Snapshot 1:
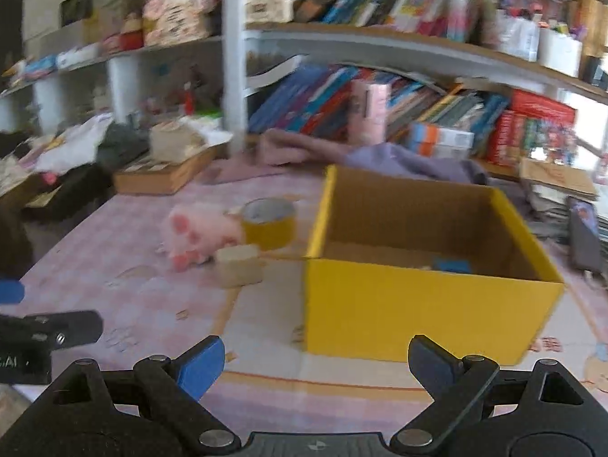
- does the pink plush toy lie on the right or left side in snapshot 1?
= left
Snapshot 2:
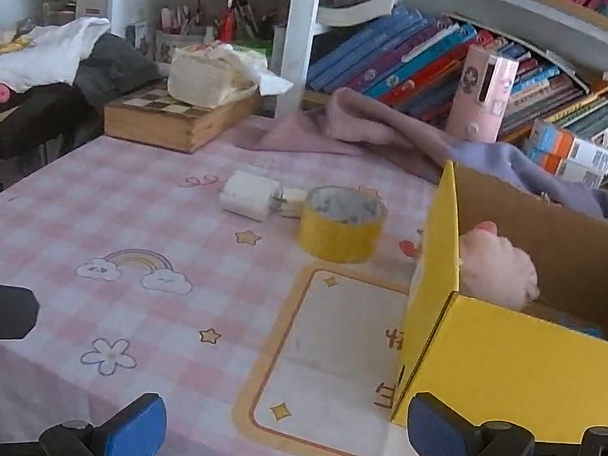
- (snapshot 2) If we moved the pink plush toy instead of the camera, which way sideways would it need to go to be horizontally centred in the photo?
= left
